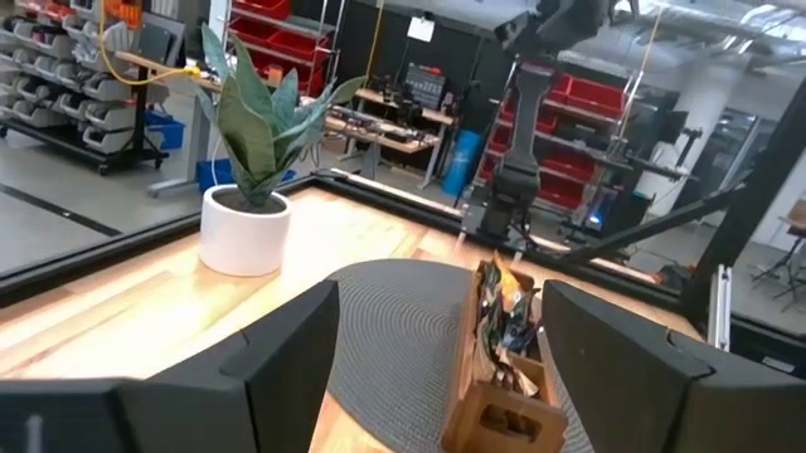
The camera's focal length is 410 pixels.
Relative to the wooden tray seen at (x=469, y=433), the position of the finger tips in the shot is higher.
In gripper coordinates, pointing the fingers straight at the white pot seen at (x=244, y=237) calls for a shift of 182mm left and 98mm down.
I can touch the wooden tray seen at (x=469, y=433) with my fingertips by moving 34mm right, 179mm down and 125mm forward.
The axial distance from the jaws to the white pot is 305mm.
